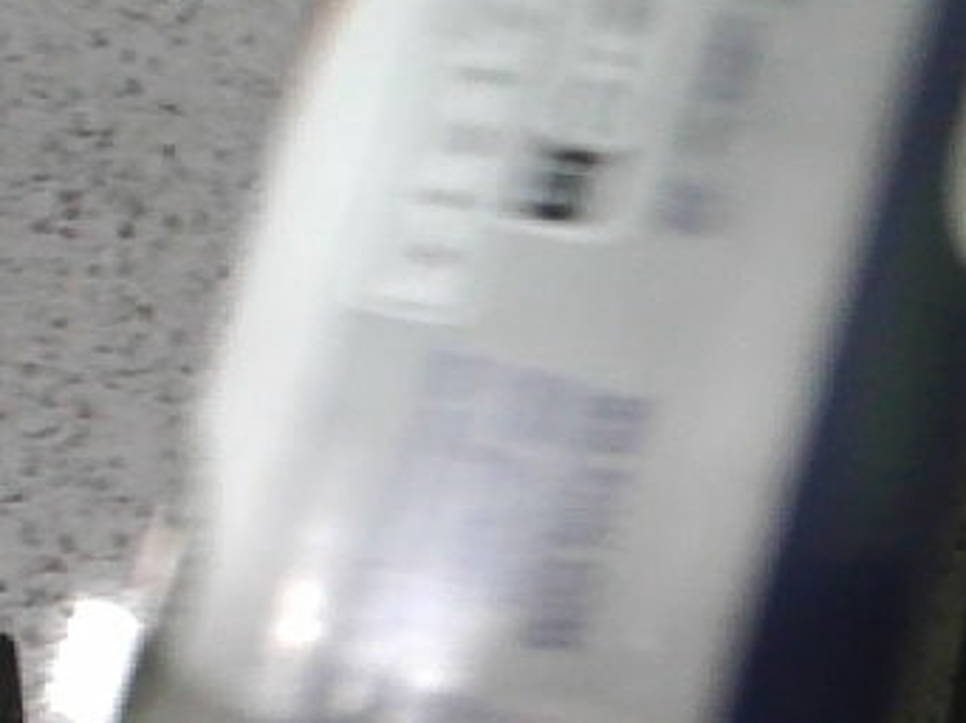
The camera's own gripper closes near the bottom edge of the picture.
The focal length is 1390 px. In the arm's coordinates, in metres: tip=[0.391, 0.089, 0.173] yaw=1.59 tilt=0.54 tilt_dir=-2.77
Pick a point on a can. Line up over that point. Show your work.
Can: pixel (673, 122)
Where the gripper would land: (501, 719)
Gap right in the picture ≈ 0.018 m
Gap up in the picture ≈ 0.047 m
Picture right, in the arm's axes = (cos(yaw), sin(yaw)) = (cos(1.59), sin(1.59)) = (-0.019, 1.000)
Picture up, in the arm's axes = (-sin(yaw), cos(yaw)) = (-1.000, -0.019)
Move = gap right × picture right + gap up × picture up = 0.018 × (-0.019, 1.000) + 0.047 × (-1.000, -0.019) = (-0.047, 0.017) m
New position = tip + move = (0.391, 0.089) + (-0.047, 0.017) = (0.344, 0.106) m
Length of the move = √((-0.047)² + 0.017²) = 0.050 m
Lined up before the move (within 0.02 m)? 0.050 ≥ 0.02, so no
